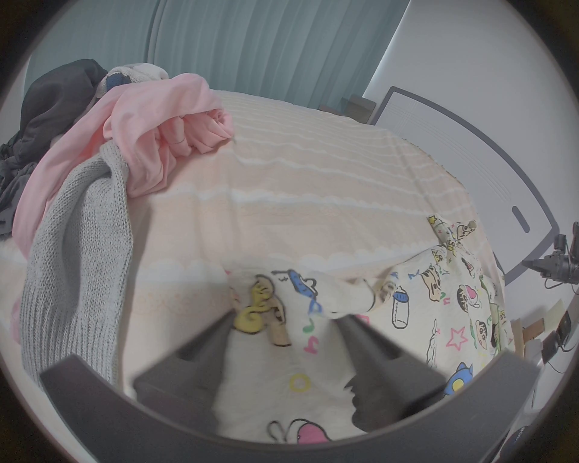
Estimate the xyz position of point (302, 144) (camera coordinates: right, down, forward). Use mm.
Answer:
(27, -178, 292)

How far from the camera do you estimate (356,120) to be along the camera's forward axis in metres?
1.144

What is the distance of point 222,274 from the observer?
90mm

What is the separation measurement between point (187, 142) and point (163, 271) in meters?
0.151

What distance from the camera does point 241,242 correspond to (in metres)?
0.111

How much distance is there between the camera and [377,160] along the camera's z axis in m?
0.425

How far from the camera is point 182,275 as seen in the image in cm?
8.1

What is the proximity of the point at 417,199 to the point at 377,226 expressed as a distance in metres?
0.276

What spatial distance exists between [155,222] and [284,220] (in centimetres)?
10.5

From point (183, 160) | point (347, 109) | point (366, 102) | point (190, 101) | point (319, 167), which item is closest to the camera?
point (190, 101)

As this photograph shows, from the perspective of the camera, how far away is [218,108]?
15.1 cm

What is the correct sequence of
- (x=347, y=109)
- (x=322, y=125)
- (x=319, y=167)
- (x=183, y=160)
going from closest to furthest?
(x=183, y=160) < (x=319, y=167) < (x=322, y=125) < (x=347, y=109)

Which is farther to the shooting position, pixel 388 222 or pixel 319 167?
pixel 319 167

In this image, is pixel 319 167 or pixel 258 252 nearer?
pixel 258 252

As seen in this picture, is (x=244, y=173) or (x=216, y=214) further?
(x=244, y=173)

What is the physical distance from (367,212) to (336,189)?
5.1 centimetres

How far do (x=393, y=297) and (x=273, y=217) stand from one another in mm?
126

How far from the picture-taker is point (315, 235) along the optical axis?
0.454 ft

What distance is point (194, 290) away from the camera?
0.078 metres

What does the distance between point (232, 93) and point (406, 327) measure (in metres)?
1.003

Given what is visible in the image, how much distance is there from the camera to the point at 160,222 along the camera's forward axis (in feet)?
0.314

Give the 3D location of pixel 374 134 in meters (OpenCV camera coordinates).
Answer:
(0.422, -0.482, 0.635)

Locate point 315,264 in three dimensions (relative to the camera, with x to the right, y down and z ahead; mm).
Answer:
(20, 25, 119)
